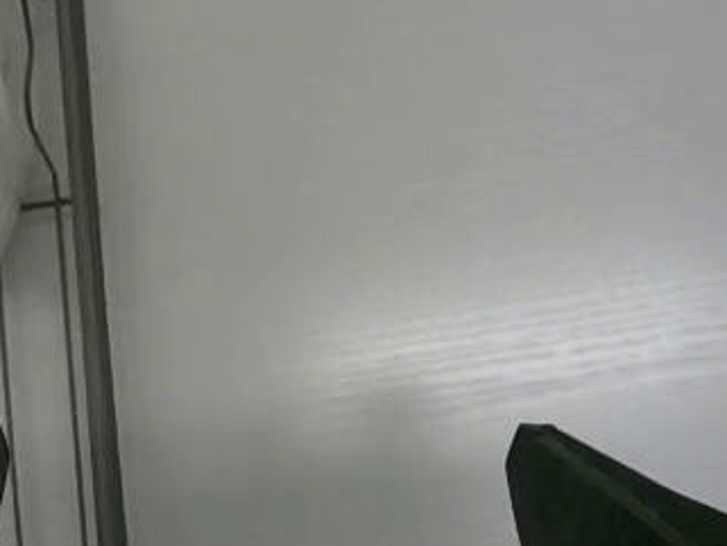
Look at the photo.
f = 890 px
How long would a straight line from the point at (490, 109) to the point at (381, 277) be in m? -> 0.090
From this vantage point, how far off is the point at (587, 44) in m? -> 0.415
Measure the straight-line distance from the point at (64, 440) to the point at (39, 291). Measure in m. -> 0.071
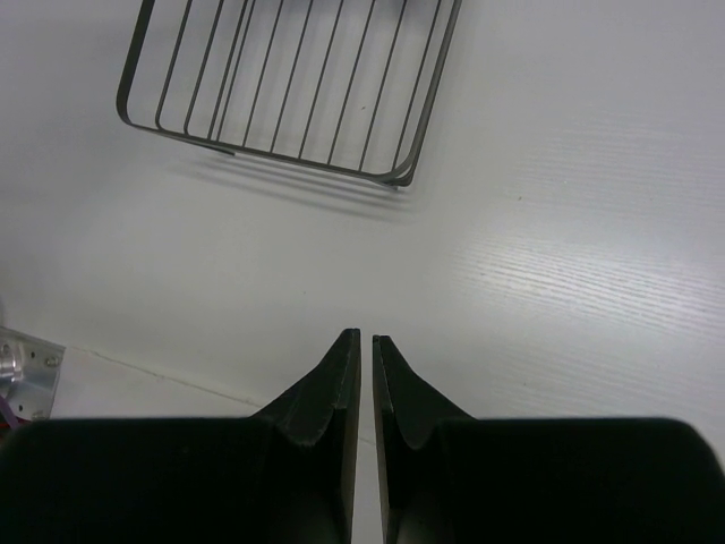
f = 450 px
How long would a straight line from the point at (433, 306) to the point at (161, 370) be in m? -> 0.286
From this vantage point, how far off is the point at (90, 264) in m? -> 0.488
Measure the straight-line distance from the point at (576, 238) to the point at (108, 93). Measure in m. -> 0.513
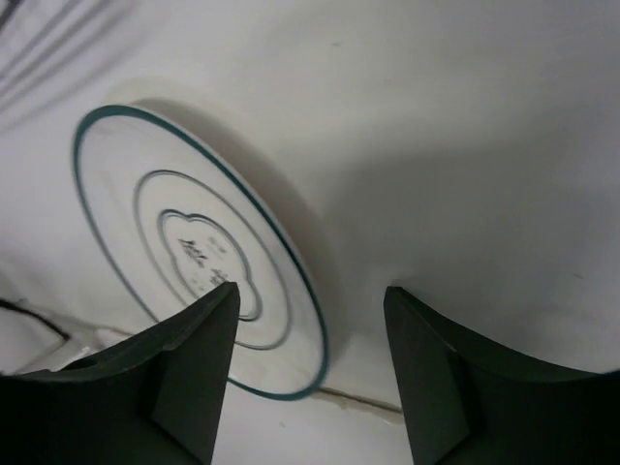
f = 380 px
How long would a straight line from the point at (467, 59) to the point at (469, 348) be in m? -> 0.067
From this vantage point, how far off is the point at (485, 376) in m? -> 0.062
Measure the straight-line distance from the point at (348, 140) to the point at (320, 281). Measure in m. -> 0.068
